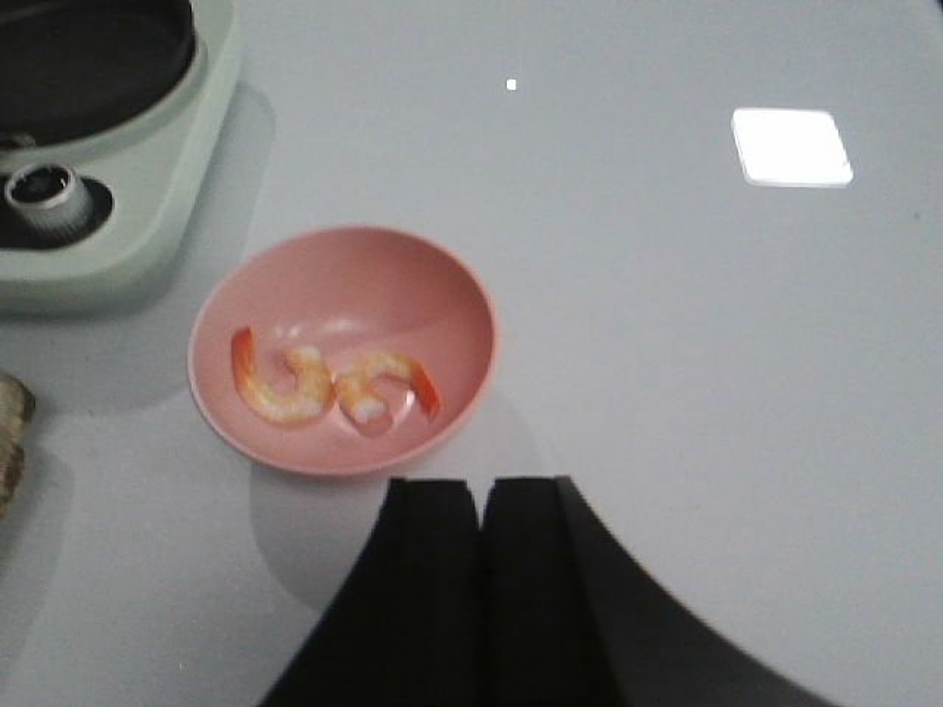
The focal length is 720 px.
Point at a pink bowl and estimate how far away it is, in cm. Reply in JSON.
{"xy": [348, 290], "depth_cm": 37.2}
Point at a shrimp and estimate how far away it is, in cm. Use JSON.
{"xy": [313, 394], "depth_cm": 35.2}
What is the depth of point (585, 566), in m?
0.09
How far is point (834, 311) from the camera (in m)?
0.41
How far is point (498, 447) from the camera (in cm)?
35.5
